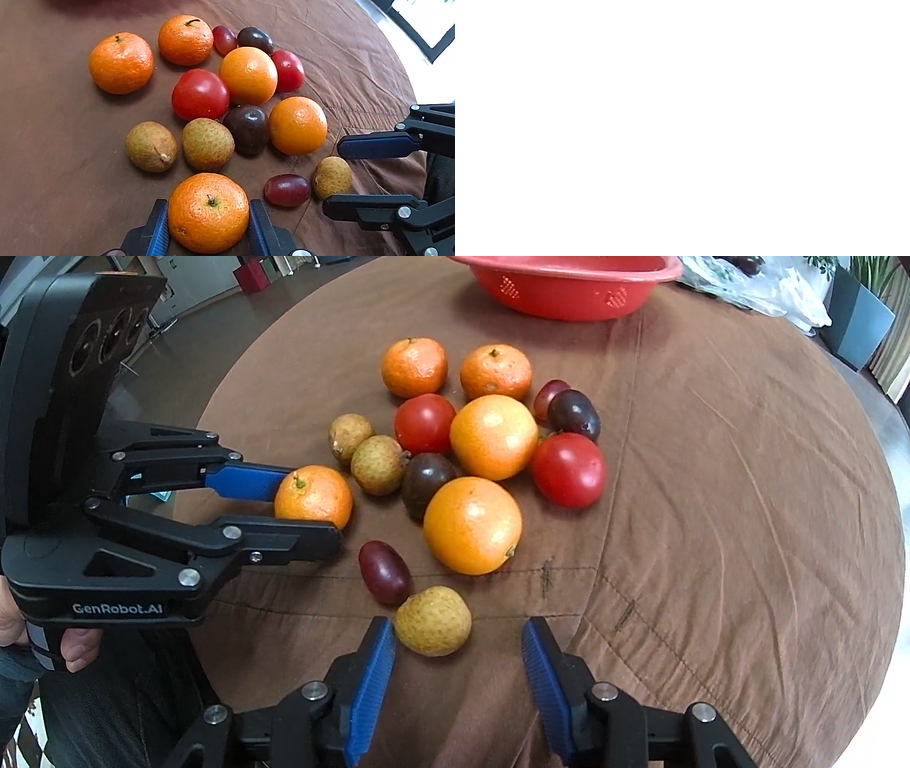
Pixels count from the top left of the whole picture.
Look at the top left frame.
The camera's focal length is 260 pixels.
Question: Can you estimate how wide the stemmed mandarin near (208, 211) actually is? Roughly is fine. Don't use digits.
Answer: four centimetres

